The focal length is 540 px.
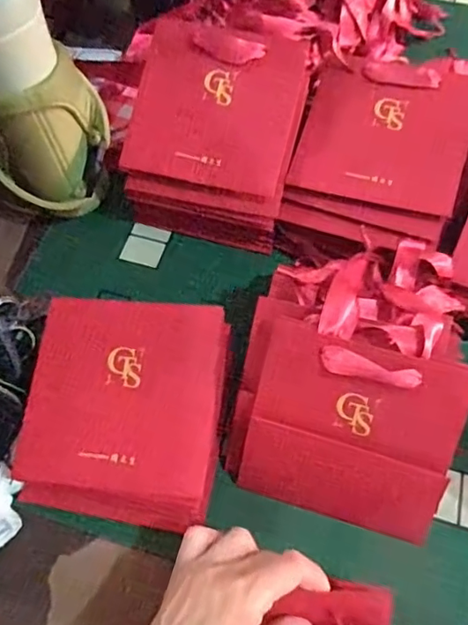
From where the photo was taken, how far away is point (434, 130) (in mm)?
466

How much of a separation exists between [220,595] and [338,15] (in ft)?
1.91

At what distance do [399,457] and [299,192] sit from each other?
0.766 ft

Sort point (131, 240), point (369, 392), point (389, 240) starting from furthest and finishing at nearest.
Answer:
point (131, 240) > point (389, 240) > point (369, 392)

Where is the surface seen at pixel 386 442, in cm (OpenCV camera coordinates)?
(10.6, 9.0, 38.1)

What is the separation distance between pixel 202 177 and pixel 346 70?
166mm

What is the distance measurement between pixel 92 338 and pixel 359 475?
22.2 centimetres

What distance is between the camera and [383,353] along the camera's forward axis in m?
0.37

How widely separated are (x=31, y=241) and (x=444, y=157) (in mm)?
394

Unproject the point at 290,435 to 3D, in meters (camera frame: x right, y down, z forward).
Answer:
(0.041, 0.090, 0.397)

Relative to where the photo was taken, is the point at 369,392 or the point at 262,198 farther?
the point at 262,198

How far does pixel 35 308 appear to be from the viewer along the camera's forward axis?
1.592ft

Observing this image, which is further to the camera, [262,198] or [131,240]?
[131,240]

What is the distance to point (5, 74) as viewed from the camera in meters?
0.40

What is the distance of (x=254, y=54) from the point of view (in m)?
0.47

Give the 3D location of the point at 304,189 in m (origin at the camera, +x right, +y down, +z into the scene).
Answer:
(0.061, -0.108, 0.473)

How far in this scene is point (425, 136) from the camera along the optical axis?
0.47 m

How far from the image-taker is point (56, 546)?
0.40 m

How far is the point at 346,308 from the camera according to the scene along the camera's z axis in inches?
14.79

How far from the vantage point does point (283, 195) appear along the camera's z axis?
474 millimetres

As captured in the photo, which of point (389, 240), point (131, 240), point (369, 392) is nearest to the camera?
point (369, 392)

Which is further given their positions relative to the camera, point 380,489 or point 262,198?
point 262,198

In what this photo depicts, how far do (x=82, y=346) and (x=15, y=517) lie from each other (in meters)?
0.14
